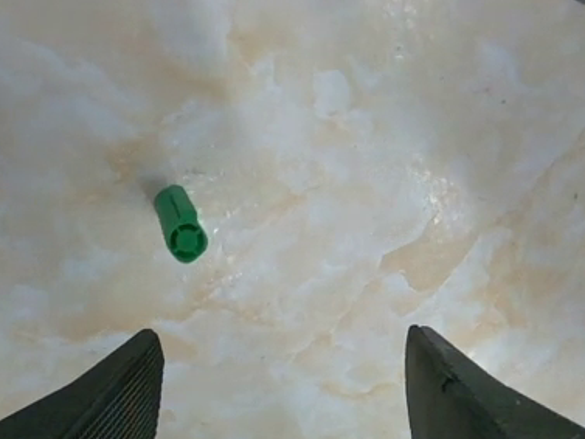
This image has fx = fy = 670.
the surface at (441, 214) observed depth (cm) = 26.6
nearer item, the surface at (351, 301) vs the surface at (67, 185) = surface at (67, 185)
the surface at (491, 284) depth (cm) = 28.4
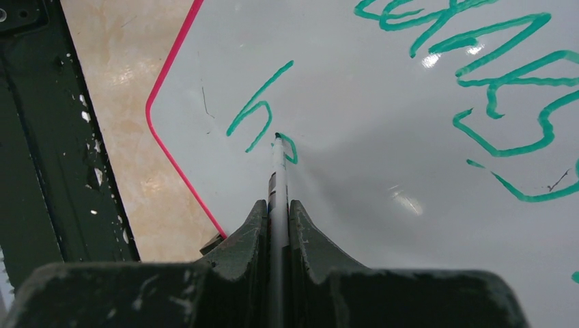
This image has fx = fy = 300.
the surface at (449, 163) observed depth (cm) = 13.1
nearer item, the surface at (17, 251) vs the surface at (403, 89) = surface at (403, 89)
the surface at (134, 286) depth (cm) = 3.2
